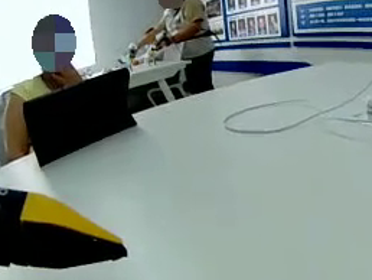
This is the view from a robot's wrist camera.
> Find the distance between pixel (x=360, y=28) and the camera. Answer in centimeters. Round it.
201 centimeters
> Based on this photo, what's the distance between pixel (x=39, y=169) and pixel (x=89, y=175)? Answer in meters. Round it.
0.17 meters
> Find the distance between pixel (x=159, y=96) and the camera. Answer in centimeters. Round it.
234 centimeters
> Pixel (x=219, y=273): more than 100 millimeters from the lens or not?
yes
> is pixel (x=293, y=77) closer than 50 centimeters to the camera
no
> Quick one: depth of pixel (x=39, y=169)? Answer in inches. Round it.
21 inches
